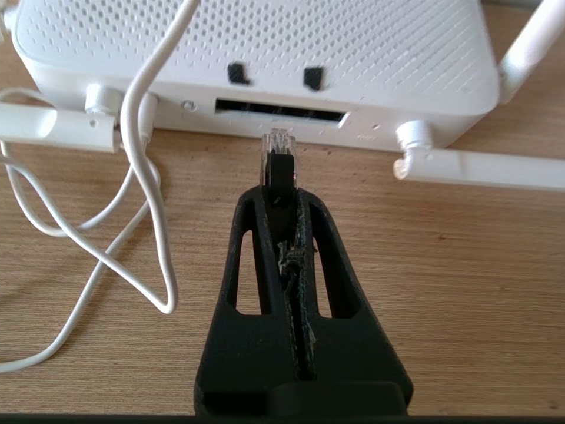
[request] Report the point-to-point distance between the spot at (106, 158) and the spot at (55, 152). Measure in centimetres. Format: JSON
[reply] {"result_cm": 2.3}
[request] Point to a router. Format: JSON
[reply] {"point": [251, 52]}
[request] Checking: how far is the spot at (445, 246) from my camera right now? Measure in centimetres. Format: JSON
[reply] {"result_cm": 19.1}
